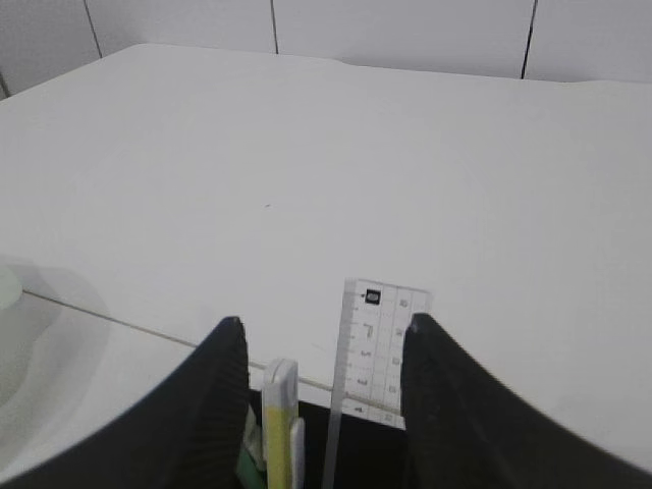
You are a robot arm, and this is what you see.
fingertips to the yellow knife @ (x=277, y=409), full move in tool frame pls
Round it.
Shift 1 centimeter left, 5 centimeters down and 3 centimeters forward.
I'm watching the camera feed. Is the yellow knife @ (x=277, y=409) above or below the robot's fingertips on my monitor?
The yellow knife @ (x=277, y=409) appears below the robot's fingertips in the photo.
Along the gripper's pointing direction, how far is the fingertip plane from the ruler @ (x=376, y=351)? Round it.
3 centimeters in the pointing direction.
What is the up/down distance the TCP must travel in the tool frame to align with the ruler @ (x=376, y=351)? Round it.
Around 3 centimeters down, I think.
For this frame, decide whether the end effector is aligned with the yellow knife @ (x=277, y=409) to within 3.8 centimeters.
No
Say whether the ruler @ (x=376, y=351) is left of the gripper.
No
